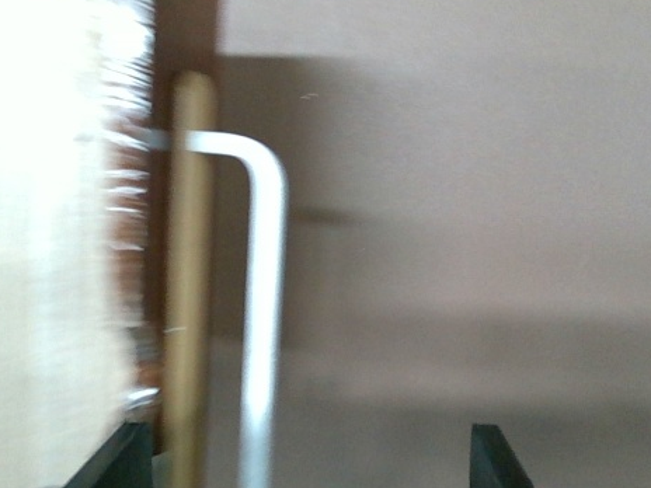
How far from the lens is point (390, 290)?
13.18 inches

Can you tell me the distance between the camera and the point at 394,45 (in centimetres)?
32.0

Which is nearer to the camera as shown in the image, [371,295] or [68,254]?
[68,254]

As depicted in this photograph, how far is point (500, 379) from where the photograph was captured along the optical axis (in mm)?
329

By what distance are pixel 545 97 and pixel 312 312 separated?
0.19m

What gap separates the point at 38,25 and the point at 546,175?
0.881 ft

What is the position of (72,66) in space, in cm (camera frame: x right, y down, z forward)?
(-10.6, -7.4, 22.8)

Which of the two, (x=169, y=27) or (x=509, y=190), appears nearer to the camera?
(x=169, y=27)

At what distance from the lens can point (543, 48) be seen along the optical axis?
12.08 inches

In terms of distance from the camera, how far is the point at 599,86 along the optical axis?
30.4cm

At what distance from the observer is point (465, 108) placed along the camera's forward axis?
31.7cm

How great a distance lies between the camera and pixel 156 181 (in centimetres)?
17.5

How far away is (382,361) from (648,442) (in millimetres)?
166

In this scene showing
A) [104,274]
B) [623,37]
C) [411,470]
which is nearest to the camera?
[104,274]

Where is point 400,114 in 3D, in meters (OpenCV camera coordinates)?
(0.045, -0.078, 0.324)

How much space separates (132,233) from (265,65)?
7.75 inches

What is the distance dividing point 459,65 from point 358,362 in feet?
0.63

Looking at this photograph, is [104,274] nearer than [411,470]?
Yes

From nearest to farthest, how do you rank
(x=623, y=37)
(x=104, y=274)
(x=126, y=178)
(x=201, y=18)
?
1. (x=126, y=178)
2. (x=201, y=18)
3. (x=104, y=274)
4. (x=623, y=37)

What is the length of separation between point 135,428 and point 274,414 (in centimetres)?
21.7

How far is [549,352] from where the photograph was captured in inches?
12.71

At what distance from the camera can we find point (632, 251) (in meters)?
0.31

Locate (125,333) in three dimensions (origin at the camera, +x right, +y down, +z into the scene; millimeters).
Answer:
(-61, 27, 168)
